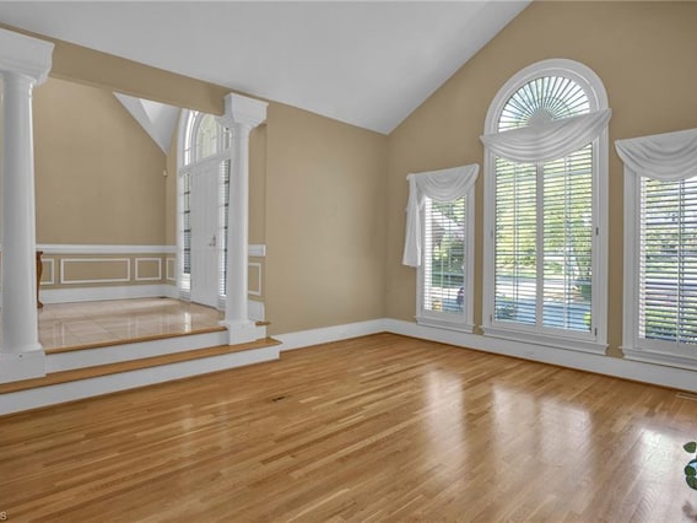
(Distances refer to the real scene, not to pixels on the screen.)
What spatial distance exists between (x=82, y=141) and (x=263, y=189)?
12.3ft

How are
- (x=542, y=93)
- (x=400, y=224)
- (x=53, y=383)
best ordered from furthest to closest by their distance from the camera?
(x=400, y=224) → (x=542, y=93) → (x=53, y=383)

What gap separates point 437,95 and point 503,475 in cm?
457

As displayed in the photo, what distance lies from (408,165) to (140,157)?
454cm

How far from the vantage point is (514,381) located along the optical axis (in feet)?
12.5

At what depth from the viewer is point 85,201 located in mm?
6503

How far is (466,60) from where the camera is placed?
16.7 ft

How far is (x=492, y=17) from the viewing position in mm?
4579

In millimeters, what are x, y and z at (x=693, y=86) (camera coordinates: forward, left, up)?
(3518, -2898, 1467)

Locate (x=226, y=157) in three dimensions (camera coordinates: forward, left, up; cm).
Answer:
(553, 162, 137)

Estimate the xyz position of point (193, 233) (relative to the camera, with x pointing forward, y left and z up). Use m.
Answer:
(6.36, 2.36, 0.42)

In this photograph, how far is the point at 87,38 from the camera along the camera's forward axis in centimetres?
336

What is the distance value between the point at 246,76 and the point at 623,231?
3927 mm

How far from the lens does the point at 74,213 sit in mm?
6401

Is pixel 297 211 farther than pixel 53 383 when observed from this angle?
Yes

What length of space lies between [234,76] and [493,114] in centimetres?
287

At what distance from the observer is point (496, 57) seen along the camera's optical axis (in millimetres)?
4817

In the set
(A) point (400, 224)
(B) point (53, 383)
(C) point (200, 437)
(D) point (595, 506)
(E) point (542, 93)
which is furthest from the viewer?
(A) point (400, 224)

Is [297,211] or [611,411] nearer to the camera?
[611,411]

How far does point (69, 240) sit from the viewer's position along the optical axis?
20.9 feet

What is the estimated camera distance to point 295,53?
4.13 m

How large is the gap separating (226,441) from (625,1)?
501 centimetres

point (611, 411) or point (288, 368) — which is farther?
point (288, 368)
